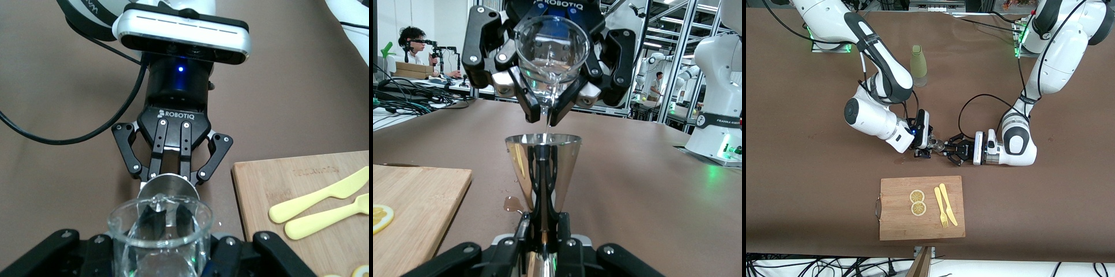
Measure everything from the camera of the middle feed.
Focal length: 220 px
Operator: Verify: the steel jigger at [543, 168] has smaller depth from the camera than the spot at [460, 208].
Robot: Yep.
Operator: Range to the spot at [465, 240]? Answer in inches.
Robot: 9.8
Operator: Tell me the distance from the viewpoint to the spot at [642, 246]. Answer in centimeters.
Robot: 28.5
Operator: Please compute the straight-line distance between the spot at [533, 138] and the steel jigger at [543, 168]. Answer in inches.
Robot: 1.5
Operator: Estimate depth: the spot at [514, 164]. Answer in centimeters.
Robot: 12.4
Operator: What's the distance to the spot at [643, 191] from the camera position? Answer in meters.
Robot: 0.438
